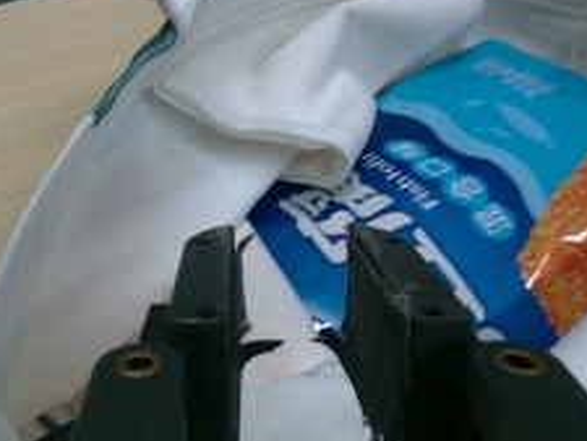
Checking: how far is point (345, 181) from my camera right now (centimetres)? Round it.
22 centimetres

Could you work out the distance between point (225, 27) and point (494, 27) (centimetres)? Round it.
16 centimetres

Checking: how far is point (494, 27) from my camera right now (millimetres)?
301 millimetres

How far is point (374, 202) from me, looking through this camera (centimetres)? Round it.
21 centimetres

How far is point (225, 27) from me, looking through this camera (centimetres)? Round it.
21 centimetres

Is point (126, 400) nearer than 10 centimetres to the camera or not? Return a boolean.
true

